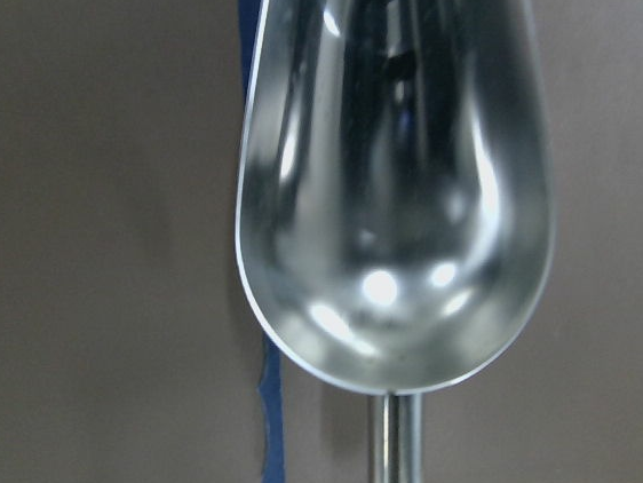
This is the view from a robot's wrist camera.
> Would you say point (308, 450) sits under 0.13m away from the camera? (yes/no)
no
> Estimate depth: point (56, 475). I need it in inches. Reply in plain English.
From the viewpoint of this photo, point (56, 475) is 8.4in away.
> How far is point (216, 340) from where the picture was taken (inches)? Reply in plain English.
From where the picture was taken, point (216, 340) is about 8.1in away.
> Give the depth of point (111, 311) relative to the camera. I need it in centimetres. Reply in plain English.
Point (111, 311) is at a depth of 19.7cm.
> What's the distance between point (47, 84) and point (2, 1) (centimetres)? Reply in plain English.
Point (47, 84) and point (2, 1) are 2.7cm apart.
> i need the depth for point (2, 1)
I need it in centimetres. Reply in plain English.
The distance from the camera to point (2, 1) is 16.3cm.
